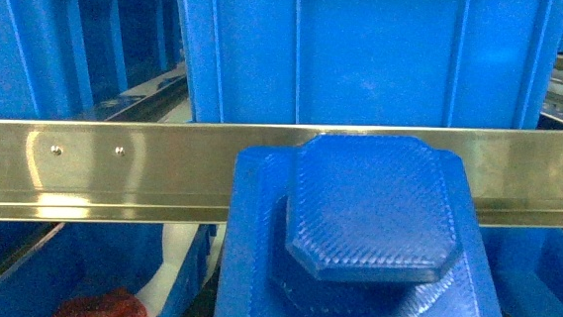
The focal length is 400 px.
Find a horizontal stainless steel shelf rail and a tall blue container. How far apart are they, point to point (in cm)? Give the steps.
Horizontal stainless steel shelf rail: at (540, 167), depth ≈ 34.8 cm
Tall blue container: at (317, 28), depth ≈ 31.0 cm
Gap across the image ≈ 22.4 cm
Depth gap = 34.8 - 31.0 = 3.8 cm
Distance = √(gap across the image² + depth gap²) = √(22.4² + 3.8²) = 22.7 cm
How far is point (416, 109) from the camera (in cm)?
34.2
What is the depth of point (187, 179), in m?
0.340
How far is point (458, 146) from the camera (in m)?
0.335
